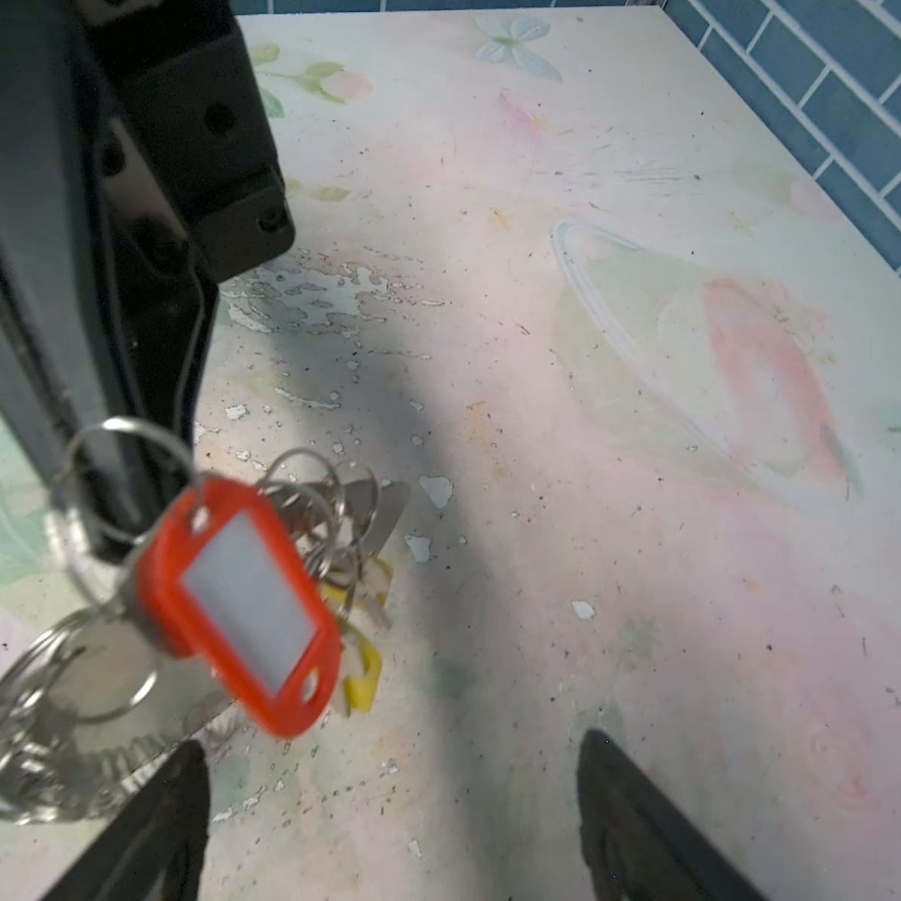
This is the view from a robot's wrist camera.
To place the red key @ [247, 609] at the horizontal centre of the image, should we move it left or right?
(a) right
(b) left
(a) right

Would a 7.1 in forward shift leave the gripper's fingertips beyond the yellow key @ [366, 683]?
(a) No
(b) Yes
(b) Yes

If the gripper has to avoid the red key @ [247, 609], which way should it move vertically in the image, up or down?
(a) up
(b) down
(b) down

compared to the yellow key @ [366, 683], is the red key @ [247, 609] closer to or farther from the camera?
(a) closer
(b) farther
(a) closer

